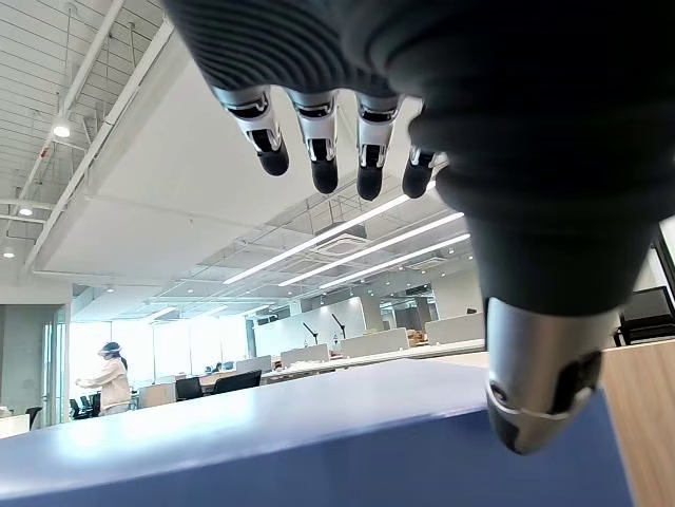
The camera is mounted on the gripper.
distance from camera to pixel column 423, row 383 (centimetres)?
13.8
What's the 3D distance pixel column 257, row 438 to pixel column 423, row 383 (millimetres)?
71
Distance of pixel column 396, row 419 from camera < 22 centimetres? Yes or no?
yes
